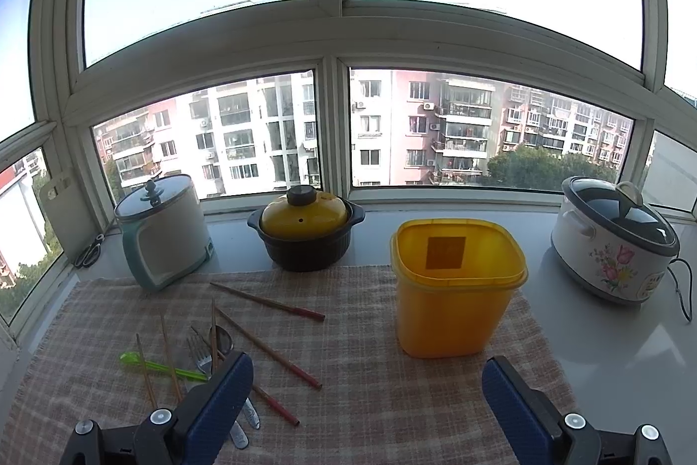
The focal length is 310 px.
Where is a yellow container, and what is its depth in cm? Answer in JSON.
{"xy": [454, 286], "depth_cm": 27.3}
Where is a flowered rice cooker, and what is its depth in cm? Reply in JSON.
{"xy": [614, 241], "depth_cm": 36.1}
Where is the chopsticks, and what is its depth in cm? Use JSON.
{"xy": [269, 351], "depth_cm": 37.3}
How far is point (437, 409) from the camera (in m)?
0.31
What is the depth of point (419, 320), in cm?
31.9
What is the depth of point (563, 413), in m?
0.28
